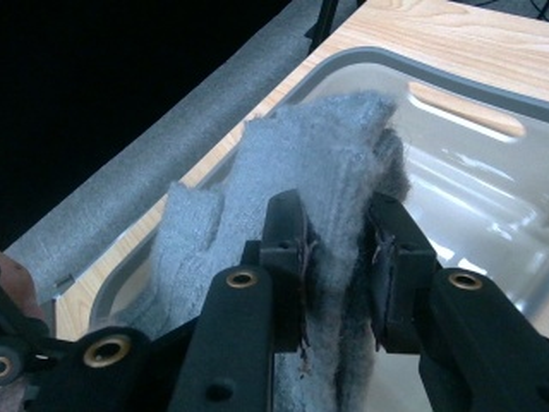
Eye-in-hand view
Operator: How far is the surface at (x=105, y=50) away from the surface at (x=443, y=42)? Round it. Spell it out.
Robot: One hundred one centimetres.
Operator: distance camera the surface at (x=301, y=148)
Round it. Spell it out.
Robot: Eleven centimetres.
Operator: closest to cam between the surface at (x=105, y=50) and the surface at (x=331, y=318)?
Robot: The surface at (x=331, y=318).
